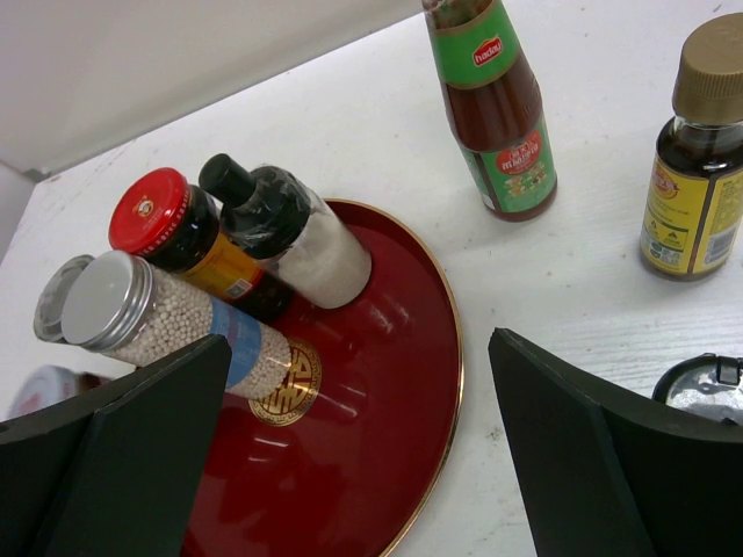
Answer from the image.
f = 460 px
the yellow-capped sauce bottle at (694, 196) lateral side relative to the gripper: right
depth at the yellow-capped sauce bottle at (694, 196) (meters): 0.195
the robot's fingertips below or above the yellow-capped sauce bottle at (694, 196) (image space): below
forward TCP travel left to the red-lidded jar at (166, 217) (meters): 0.132
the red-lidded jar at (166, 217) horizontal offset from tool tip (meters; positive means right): -0.122
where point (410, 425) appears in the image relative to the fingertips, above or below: below
